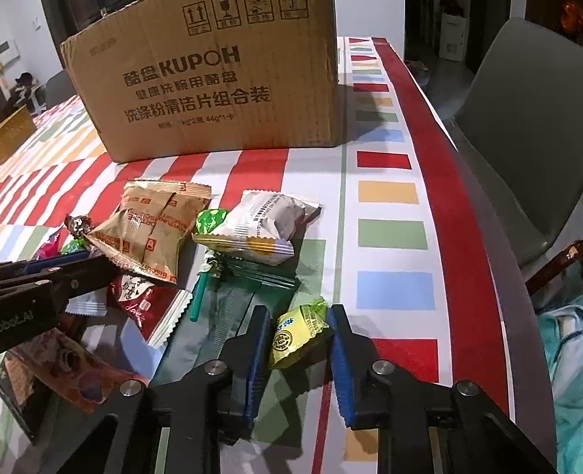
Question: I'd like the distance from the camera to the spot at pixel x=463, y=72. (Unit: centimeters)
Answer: about 225.8 centimeters

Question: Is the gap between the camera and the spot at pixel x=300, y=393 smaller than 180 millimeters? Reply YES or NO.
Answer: YES

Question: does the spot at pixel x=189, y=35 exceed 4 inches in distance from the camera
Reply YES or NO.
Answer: YES

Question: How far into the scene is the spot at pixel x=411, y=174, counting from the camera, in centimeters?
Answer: about 19.2 centimeters

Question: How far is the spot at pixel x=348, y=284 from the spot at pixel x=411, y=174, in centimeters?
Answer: about 10.2 centimeters

